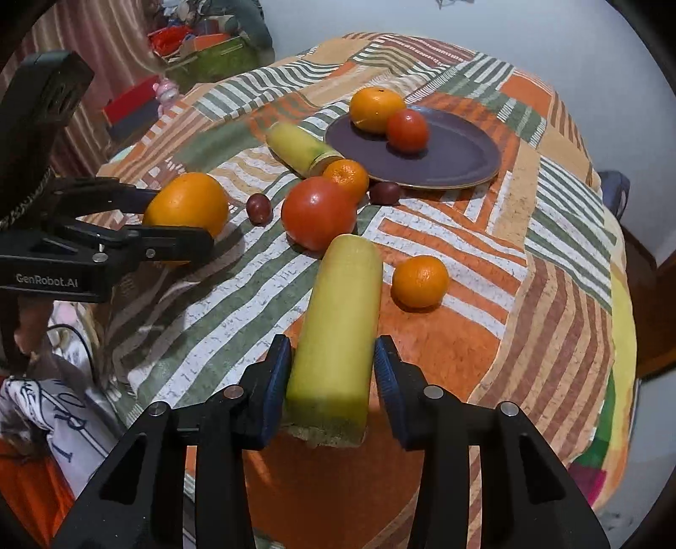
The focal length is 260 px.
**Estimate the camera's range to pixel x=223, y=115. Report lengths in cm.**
32.0 centimetres

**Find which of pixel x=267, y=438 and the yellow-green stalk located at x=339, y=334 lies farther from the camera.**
the yellow-green stalk located at x=339, y=334

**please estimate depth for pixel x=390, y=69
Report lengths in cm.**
36.6 centimetres

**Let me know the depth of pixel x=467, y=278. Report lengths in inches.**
6.3 inches

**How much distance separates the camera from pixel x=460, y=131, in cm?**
25.0 centimetres

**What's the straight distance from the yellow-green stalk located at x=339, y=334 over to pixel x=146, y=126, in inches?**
44.3 inches

